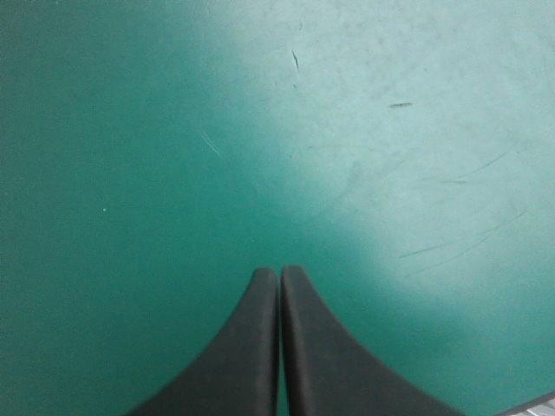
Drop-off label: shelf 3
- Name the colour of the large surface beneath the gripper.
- Teal green
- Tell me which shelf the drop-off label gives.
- The label gives shelf 3.
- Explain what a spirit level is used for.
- A spirit level is used to check whether a surface is perfectly horizontal or vertical.
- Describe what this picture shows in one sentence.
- Two dark, tapered gripper fingers reach over a bare teal-green surface with scattered dark scuffs and a patch of reflected light.
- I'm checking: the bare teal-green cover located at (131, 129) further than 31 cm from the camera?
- Nope.
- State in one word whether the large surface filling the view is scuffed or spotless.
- Scuffed
